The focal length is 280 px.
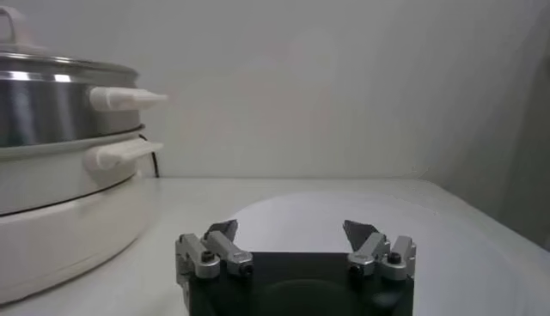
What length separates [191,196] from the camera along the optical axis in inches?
21.57

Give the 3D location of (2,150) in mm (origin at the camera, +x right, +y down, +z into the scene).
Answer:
(-230, -7, 233)

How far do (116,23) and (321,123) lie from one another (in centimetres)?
49.7

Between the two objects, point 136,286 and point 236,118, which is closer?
point 136,286

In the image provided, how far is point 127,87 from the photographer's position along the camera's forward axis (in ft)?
1.11

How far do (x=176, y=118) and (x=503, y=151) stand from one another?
29.84 inches

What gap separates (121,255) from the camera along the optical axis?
34.6cm

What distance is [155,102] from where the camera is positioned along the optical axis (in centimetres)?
34.9

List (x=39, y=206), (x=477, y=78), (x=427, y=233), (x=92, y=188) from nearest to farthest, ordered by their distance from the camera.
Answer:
(x=39, y=206) → (x=92, y=188) → (x=427, y=233) → (x=477, y=78)

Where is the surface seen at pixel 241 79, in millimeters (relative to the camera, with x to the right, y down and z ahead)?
(-80, -175, 618)

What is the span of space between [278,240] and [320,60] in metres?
0.40

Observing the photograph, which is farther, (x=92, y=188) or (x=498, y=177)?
(x=498, y=177)

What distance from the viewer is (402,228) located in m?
0.40

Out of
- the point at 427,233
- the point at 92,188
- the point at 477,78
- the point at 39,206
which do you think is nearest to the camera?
the point at 39,206

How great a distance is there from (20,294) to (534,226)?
0.97 meters

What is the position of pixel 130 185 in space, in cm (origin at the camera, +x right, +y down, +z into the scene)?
(-18.7, 3.3, 35.3)

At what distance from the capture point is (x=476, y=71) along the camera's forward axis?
0.61 metres

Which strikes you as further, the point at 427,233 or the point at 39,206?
the point at 427,233

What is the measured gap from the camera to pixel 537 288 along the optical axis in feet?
0.97

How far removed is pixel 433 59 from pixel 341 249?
0.48 metres

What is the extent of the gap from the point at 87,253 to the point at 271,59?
0.48 metres

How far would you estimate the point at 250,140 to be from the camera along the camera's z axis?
0.65m

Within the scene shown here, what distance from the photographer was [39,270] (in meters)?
0.27
